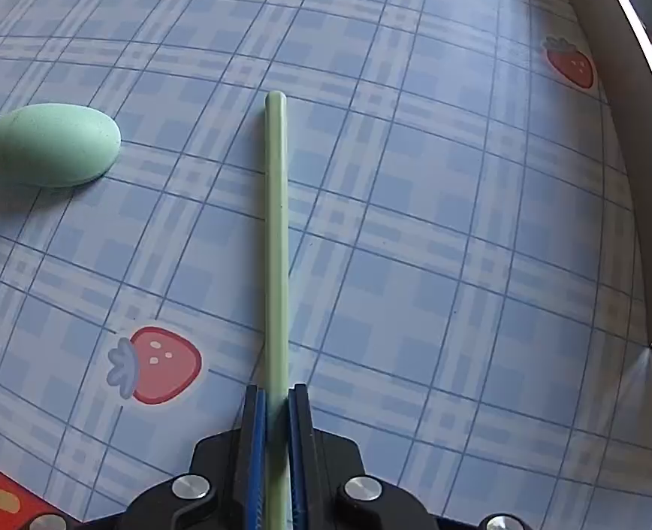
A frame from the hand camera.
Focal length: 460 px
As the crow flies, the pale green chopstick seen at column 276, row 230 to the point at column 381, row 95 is 6.8cm.
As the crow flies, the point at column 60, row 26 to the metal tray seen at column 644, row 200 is 27.4cm.
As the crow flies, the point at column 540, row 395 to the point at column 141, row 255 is 13.8cm.
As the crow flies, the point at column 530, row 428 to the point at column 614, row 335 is 4.6cm.
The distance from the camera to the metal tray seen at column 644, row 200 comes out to 14.5cm.
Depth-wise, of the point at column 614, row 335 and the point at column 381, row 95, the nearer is the point at column 614, row 335.
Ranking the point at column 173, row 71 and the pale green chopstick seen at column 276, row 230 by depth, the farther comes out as the point at column 173, row 71.
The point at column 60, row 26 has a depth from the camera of 18.3cm.
